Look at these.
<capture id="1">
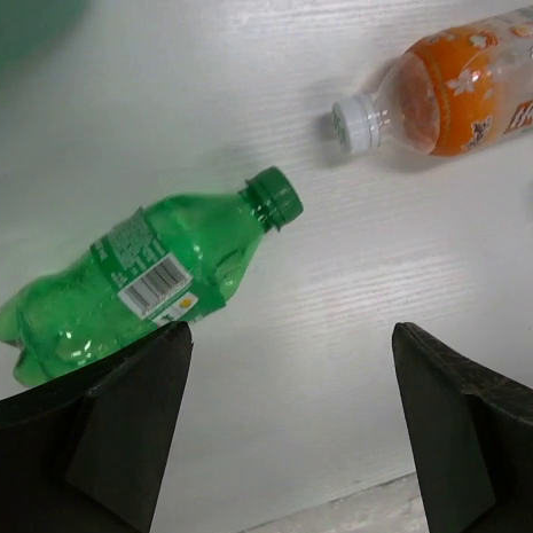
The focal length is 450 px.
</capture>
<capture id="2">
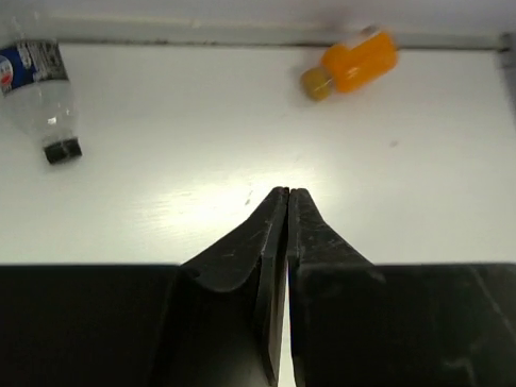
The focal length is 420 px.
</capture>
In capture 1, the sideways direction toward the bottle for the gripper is left.
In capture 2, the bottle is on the right.
